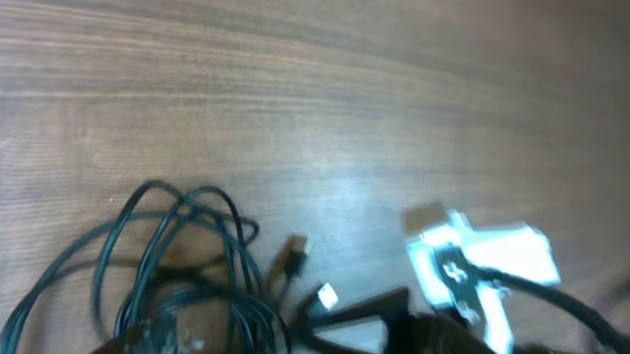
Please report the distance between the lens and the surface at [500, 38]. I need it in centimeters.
45.9 centimeters
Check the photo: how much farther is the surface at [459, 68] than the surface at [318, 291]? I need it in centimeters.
11.8 centimeters
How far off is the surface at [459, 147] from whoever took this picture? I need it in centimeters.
40.2 centimeters
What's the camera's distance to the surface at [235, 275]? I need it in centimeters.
25.1 centimeters
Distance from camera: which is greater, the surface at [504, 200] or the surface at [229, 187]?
the surface at [504, 200]
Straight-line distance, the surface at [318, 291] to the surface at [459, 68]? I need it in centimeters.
26.9 centimeters
